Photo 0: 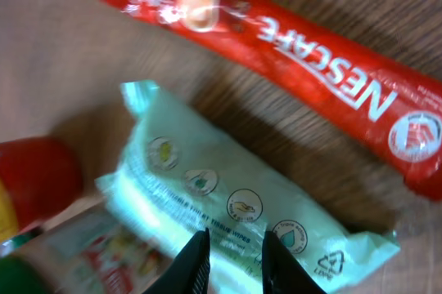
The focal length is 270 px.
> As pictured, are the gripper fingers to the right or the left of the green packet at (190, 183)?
right
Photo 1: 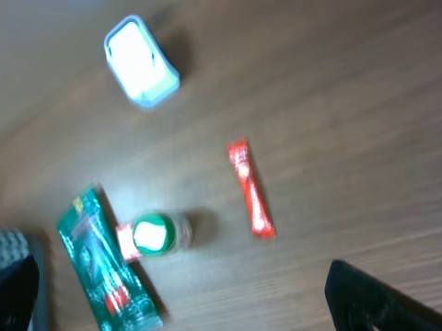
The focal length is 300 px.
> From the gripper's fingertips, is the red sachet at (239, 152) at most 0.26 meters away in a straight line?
no
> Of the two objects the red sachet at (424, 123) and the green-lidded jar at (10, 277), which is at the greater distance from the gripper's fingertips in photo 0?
the green-lidded jar
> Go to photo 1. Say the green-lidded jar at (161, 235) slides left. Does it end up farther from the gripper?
yes
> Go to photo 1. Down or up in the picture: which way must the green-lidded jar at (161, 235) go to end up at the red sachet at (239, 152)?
up
